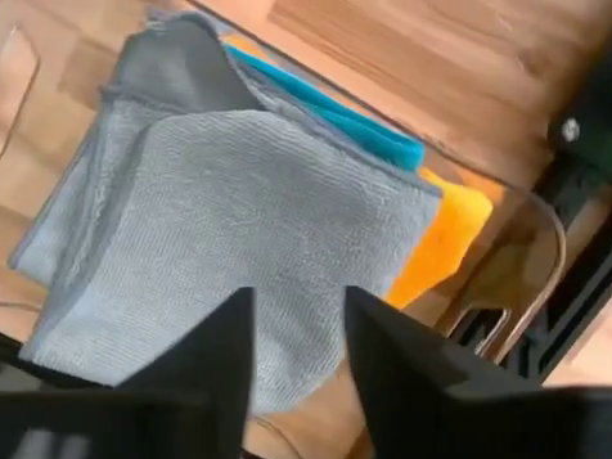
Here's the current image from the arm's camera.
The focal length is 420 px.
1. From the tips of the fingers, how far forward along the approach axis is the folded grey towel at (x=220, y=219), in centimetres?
around 6.6 cm
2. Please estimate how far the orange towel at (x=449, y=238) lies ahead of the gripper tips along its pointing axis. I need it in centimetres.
around 9.1 cm
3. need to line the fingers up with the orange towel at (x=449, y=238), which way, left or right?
right
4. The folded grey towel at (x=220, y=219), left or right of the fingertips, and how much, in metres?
left by 0.029 m
